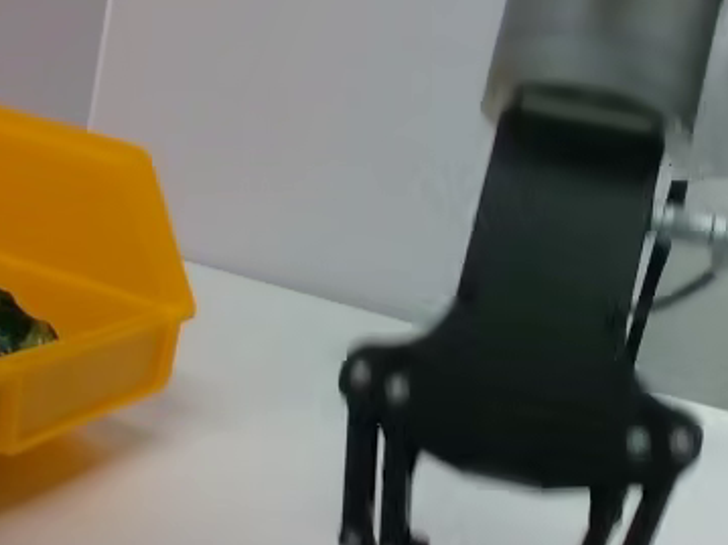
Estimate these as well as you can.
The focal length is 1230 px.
the spot at pixel (94, 169) z-depth (mm): 526
the spot at pixel (394, 211) distance from lens (mm): 864
nearer the camera, the spot at pixel (570, 410) or the spot at pixel (76, 11): spot at pixel (570, 410)
the spot at pixel (118, 511) vs the spot at pixel (282, 82) farther: spot at pixel (282, 82)
Euclidean the spot at pixel (94, 169)–the spot at pixel (570, 410) (mm): 288
the spot at pixel (664, 339)–the spot at pixel (76, 11) distance (mm): 1769
